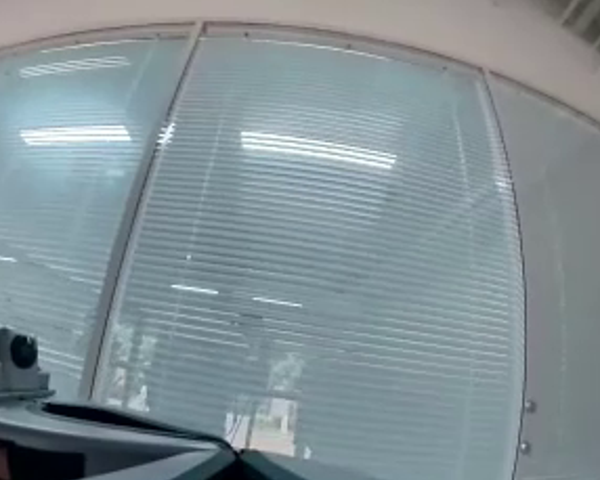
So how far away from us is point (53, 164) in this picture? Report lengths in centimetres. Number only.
68.7
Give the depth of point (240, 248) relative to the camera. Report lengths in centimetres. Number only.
66.0
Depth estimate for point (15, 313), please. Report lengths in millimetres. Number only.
544
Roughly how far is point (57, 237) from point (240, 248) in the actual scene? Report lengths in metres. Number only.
0.450
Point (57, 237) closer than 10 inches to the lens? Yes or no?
No
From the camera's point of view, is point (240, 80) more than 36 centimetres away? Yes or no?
Yes
